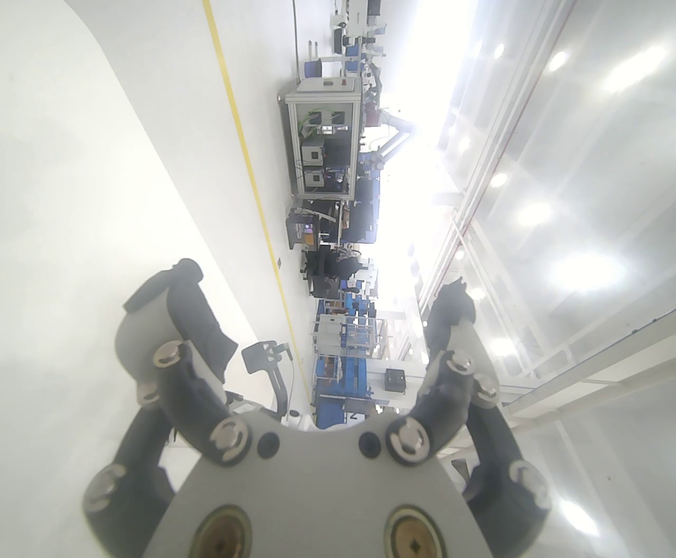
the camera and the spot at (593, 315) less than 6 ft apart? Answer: No.
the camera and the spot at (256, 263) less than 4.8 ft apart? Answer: No.
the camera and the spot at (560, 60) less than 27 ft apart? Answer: Yes.
